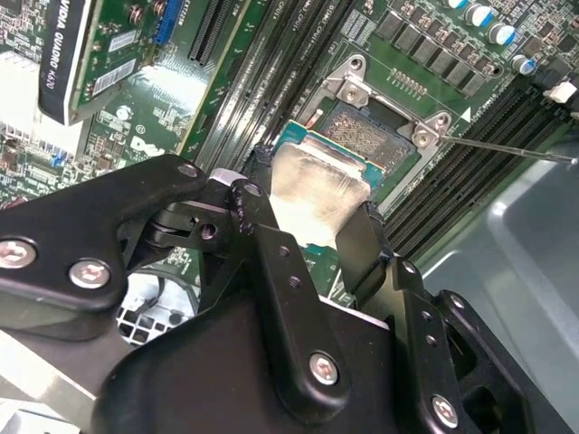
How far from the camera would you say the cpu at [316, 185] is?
0.141 m.
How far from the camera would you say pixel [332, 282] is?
0.263 m.
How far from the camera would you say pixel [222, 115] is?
0.189 m.
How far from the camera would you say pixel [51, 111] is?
0.124 m.
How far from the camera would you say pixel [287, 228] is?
0.152 m.
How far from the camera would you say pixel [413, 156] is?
0.201 m.
